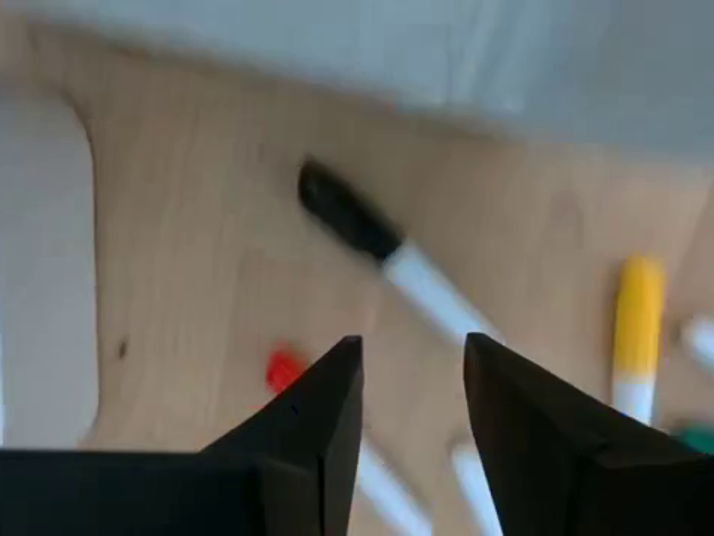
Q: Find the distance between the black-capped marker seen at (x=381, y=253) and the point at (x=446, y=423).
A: 6.4 cm.
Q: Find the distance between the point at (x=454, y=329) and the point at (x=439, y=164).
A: 5.4 cm.
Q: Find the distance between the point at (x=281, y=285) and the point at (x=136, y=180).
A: 5.6 cm.
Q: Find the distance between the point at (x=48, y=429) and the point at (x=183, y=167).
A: 10.2 cm.
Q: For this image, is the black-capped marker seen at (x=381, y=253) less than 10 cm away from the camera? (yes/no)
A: No.
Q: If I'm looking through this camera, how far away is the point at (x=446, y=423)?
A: 16.7 cm.
